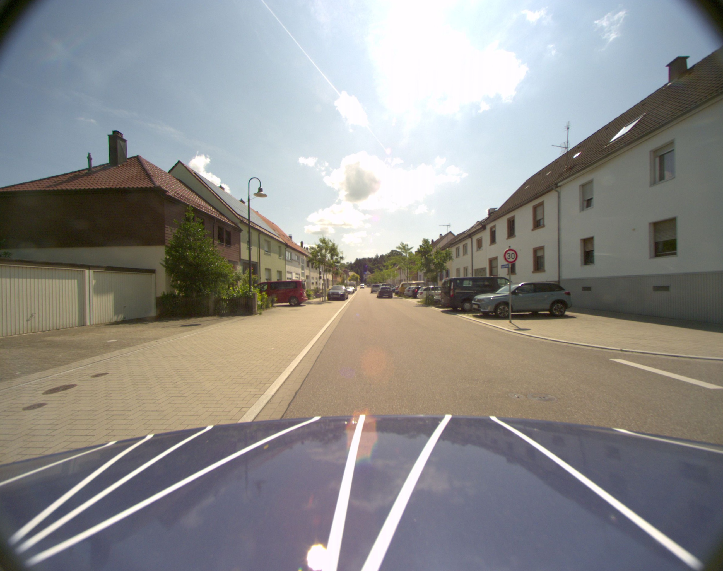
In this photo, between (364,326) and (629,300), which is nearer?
(364,326)

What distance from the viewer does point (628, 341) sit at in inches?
282

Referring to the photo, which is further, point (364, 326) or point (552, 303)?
point (552, 303)

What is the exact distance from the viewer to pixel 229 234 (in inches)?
747

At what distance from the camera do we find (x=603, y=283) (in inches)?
505

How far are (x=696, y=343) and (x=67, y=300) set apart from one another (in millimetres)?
19822

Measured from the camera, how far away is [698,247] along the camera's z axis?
9.18 m

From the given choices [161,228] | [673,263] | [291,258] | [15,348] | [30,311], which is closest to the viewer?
[15,348]

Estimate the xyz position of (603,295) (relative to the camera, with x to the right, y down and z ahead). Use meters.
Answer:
(12.15, 0.36, 12.82)

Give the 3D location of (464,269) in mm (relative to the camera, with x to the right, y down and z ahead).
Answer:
(12751, -2328, 32062)

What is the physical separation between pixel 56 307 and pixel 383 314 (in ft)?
43.3

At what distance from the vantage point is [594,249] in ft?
44.8

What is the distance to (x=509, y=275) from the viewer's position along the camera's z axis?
21496 mm

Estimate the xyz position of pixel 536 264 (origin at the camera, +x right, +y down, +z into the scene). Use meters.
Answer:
(12.41, -1.68, 18.14)

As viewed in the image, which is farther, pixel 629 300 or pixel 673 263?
pixel 629 300

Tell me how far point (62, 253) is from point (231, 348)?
13837mm

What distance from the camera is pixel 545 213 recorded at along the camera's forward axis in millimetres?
17126

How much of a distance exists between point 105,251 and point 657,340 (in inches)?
881

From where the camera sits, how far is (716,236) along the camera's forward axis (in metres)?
8.69

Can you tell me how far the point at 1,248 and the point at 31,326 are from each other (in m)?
6.35

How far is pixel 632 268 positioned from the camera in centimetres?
1149

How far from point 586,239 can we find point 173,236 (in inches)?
840

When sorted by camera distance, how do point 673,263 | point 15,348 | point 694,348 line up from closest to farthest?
point 694,348 < point 15,348 < point 673,263
